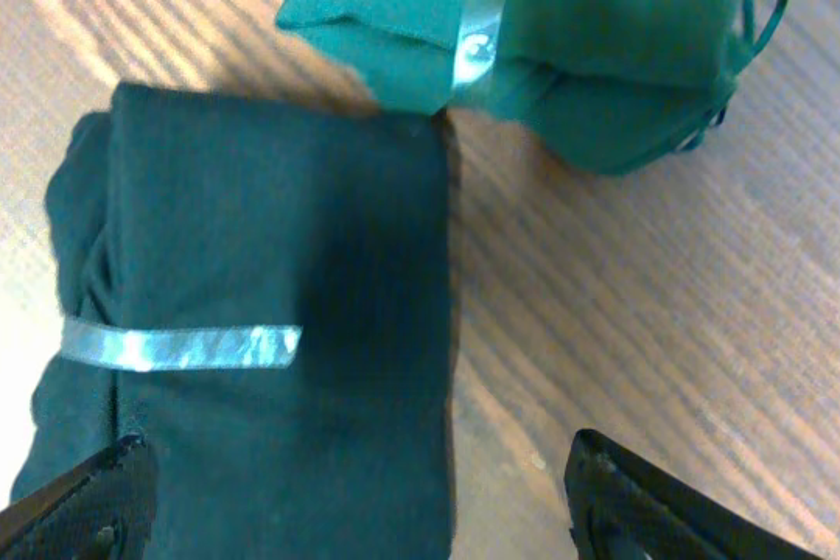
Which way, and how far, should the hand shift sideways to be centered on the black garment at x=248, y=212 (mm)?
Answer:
left by 30
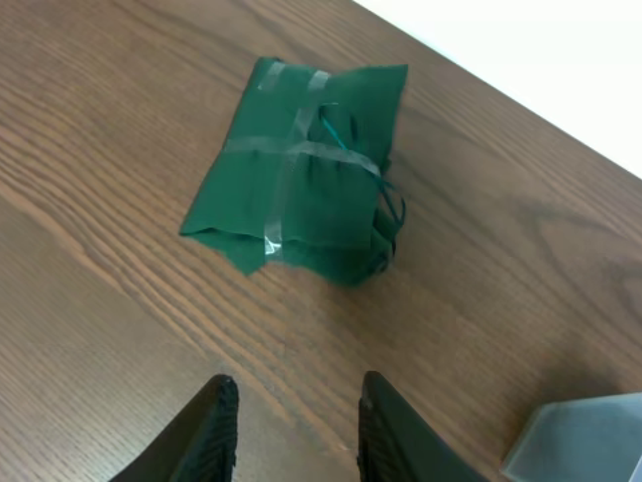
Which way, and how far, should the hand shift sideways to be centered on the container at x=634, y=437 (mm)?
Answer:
right by 171
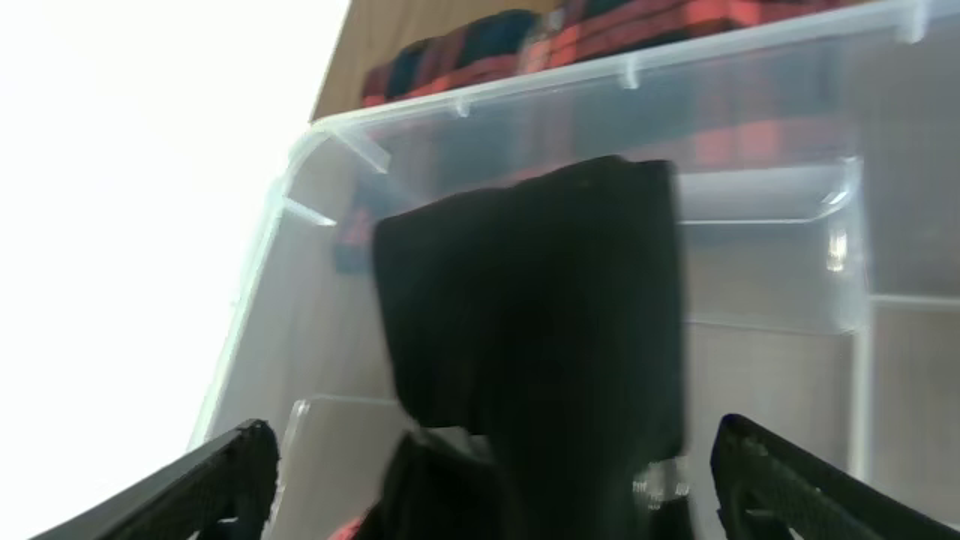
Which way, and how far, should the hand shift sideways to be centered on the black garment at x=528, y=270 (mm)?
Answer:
right by 13
